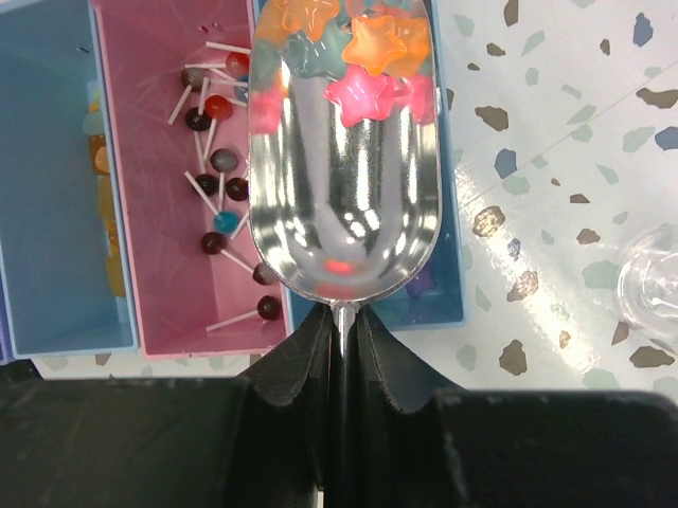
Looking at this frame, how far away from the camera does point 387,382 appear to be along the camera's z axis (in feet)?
0.258

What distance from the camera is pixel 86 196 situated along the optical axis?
25.5cm

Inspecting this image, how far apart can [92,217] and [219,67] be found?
0.401 feet

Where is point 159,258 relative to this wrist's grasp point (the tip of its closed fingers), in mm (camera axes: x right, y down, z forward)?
(-93, -19, 58)

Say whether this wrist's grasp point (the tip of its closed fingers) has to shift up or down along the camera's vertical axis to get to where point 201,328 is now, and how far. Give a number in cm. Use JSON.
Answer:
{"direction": "down", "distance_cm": 2.0}

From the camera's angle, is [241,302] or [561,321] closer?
[561,321]

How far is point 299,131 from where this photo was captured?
0.124 metres

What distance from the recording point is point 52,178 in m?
0.234

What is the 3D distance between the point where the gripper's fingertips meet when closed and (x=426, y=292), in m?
0.092

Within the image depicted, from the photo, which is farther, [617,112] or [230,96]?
[230,96]

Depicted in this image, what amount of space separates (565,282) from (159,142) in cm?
22.8

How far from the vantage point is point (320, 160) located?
0.404 ft

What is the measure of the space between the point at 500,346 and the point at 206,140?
209 mm

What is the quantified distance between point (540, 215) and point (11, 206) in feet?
0.905

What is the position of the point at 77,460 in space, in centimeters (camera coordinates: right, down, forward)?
(-2.0, 1.5, 3.1)

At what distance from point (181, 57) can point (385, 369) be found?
229 mm

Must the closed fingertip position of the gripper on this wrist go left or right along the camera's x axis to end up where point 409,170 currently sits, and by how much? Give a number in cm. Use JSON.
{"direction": "right", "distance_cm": 2.0}

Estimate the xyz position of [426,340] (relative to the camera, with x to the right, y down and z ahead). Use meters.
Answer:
(0.045, 0.046, 0.239)

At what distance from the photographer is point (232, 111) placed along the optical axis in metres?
0.244

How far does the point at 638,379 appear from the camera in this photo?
8.62 inches

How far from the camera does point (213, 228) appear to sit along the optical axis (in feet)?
0.827

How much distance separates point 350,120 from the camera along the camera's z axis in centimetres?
12.4

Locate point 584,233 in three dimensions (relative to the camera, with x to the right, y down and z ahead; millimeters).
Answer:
(126, -14, 220)

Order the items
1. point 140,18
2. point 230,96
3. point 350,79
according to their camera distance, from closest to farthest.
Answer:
1. point 350,79
2. point 140,18
3. point 230,96

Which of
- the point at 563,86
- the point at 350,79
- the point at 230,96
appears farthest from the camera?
the point at 230,96

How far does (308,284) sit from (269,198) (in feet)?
0.093
